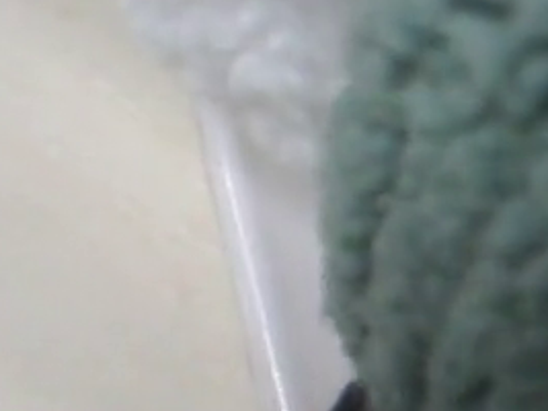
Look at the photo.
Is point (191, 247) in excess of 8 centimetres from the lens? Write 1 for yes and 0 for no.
1
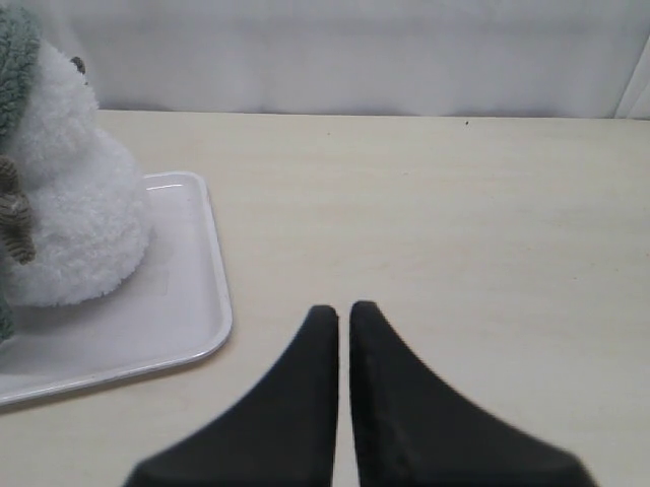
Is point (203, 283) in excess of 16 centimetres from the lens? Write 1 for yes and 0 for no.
1
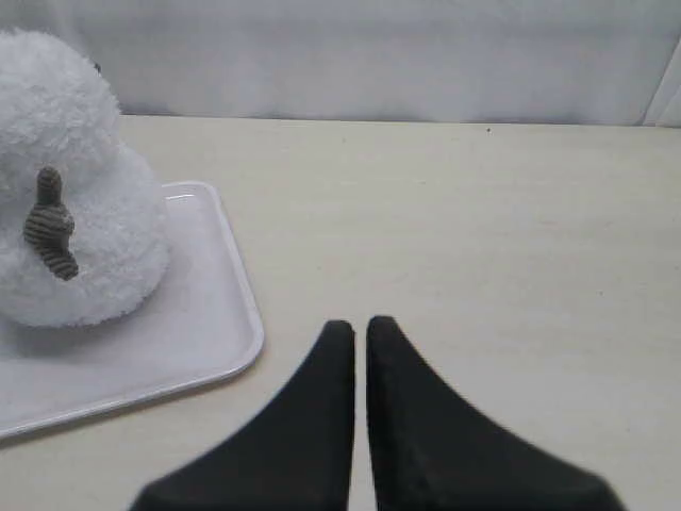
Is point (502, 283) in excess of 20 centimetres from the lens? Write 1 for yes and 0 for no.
1
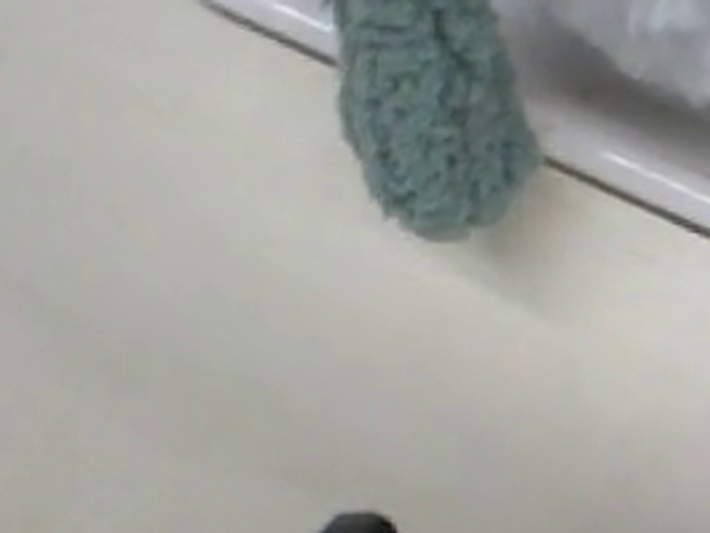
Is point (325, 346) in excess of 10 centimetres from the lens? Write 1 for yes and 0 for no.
1
